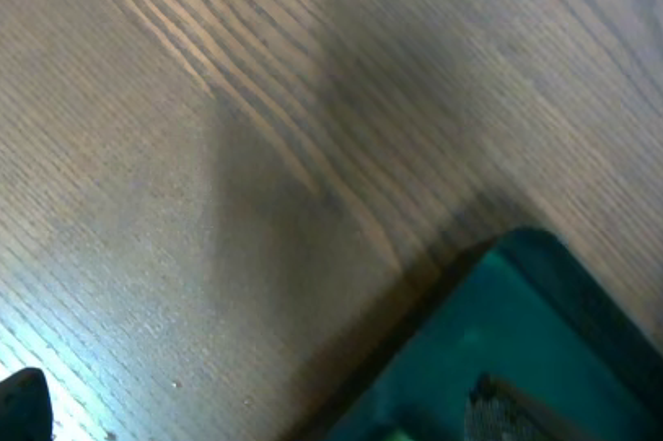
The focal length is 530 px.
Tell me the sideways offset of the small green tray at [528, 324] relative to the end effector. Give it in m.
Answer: Right 0.146 m
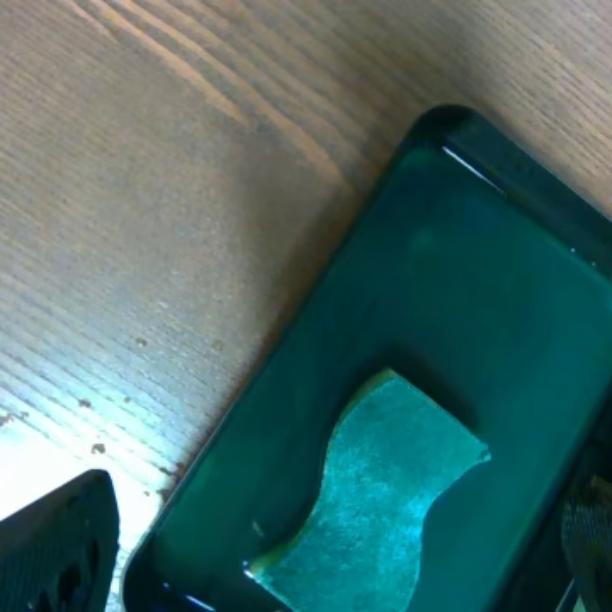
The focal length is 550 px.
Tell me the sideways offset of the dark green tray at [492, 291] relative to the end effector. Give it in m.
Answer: Right 0.082 m
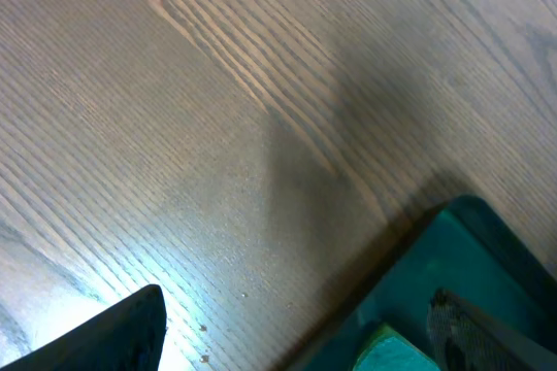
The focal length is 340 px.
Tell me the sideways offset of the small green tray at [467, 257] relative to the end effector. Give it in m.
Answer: Right 0.146 m
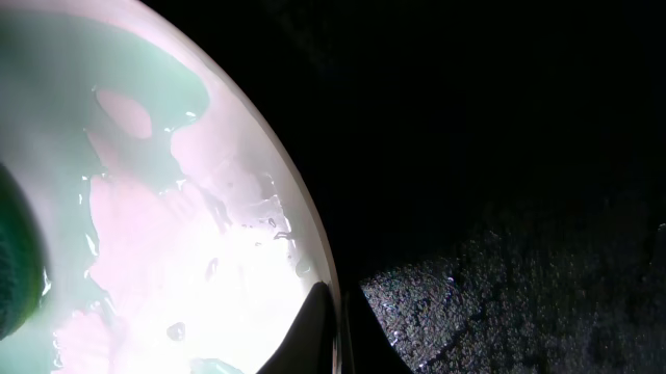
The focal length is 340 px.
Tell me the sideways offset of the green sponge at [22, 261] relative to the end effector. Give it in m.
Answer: Left 0.110 m
